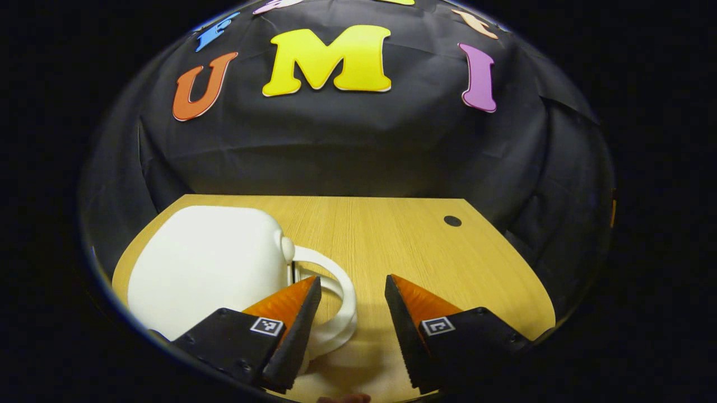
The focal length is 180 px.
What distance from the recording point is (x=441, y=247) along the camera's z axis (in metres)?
0.341

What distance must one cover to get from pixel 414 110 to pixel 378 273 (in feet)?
1.447

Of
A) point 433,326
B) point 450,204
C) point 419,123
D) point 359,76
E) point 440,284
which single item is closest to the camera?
point 433,326

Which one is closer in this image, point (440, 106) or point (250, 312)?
point (250, 312)

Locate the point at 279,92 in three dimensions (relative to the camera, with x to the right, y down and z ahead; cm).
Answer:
(-19.9, -32.5, 33.7)

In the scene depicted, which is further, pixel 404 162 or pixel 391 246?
pixel 404 162

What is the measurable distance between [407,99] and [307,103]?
0.255 m

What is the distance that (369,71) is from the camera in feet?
1.068

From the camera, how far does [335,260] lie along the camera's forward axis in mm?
306

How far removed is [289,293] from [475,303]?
0.961 feet

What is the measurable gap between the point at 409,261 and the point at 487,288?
0.175m

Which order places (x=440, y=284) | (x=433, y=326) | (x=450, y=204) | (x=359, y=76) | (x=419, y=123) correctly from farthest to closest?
(x=450, y=204)
(x=419, y=123)
(x=359, y=76)
(x=440, y=284)
(x=433, y=326)

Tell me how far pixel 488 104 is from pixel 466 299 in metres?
0.600

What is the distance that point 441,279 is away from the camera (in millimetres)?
265

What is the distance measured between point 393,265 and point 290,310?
24.5 centimetres

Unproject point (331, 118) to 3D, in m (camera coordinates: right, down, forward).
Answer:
(-0.064, -0.241, 0.393)

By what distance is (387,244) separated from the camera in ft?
1.150

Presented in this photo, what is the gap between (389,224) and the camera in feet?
1.345

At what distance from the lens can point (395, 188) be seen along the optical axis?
52.2 centimetres

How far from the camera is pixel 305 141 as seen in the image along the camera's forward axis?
1.384 feet

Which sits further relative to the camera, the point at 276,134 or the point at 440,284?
the point at 276,134

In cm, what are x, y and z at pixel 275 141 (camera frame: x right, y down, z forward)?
(-21.9, -18.8, 41.4)

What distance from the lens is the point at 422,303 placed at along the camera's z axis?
92mm
